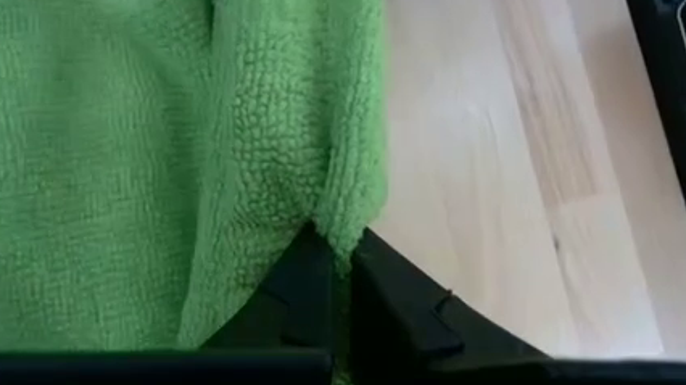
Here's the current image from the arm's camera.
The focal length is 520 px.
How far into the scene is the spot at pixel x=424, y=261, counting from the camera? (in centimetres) About 18.2 cm.
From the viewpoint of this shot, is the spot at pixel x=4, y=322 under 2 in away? no
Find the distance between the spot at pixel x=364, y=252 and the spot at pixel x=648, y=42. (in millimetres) roughly 245 mm
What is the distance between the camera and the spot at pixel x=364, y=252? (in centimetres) 8.9 cm or so.
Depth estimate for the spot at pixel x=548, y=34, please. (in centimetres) Roughly 23.4 cm from the viewpoint.
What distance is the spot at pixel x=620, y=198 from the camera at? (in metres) About 0.242 m from the camera.
